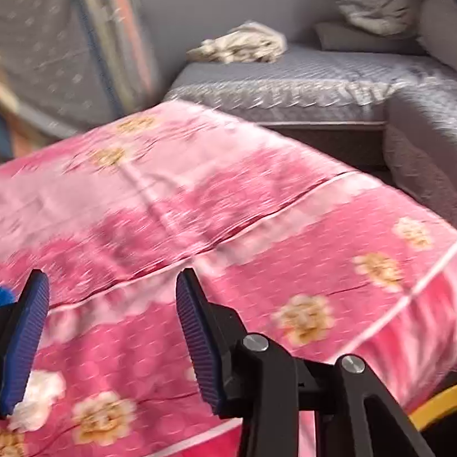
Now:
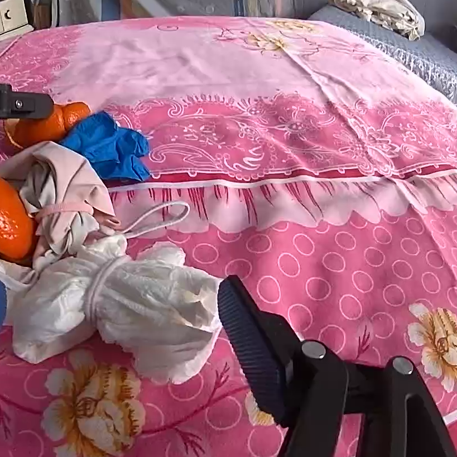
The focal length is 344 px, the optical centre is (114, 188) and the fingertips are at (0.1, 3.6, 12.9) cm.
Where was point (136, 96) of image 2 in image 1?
[7, 251]
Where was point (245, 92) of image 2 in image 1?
[82, 222]
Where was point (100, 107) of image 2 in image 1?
out of view
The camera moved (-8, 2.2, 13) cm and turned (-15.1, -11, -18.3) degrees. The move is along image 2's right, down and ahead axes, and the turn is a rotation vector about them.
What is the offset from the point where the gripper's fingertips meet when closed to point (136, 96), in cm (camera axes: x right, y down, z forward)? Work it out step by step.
In image 1: (7, 251)
Lens distortion: too large to triangulate
Estimated depth: about 33.1 cm
Right of the camera: about 2.2 cm
Down from the camera: about -9.2 cm
Offset = (right, down, depth) - fingertips = (2.2, -9.2, 33.1) - (0.1, 3.6, 12.9) = (2.1, -12.8, 20.2) cm
Is that point where the fingertips would close? no
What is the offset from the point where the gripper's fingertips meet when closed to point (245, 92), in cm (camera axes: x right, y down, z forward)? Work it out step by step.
In image 1: (82, 222)
Lens distortion: too large to triangulate
Estimated depth: about 31.9 cm
Right of the camera: about 13.2 cm
Down from the camera: about -9.7 cm
Offset = (right, down, depth) - fingertips = (13.2, -9.7, 31.9) - (0.1, 3.6, 12.9) = (13.1, -13.3, 19.0) cm
Is that point where the fingertips would close? no
